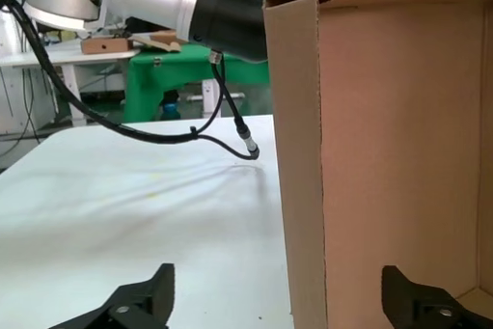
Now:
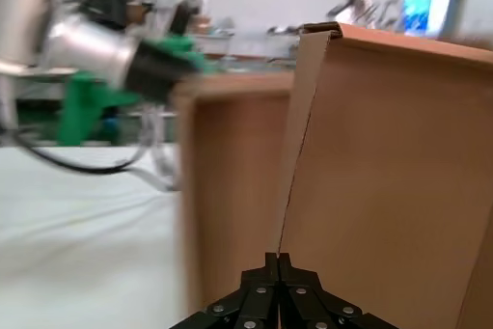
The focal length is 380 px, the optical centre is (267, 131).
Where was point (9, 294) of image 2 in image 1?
[92, 271]
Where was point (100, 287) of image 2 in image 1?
[187, 262]
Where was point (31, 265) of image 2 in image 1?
[111, 240]
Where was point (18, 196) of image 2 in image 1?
[92, 172]
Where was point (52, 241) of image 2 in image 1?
[130, 215]
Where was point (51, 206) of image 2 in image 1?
[125, 180]
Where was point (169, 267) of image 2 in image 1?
[259, 238]
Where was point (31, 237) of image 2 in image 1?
[108, 212]
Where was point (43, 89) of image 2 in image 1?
[105, 83]
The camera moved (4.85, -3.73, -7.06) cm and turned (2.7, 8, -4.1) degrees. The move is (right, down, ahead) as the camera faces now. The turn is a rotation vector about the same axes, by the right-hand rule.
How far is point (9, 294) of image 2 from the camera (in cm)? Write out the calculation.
Same point in image 1: (92, 271)
Lens distortion: small
Corrected for the turn = (92, 271) rotated by (-2.7, -8, 4.1) degrees = (7, 288)
Shift in y = 288 - 294 = -6 px, too small to triangulate
Estimated depth: about 40.0 cm
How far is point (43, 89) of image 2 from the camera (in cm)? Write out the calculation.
Same point in image 1: (105, 83)
Lens distortion: small
Corrected for the turn = (105, 83) rotated by (-2.7, -8, 4.1) degrees = (43, 84)
Shift in y = 84 - 89 = -5 px, too small to triangulate
Estimated depth: about 372.9 cm
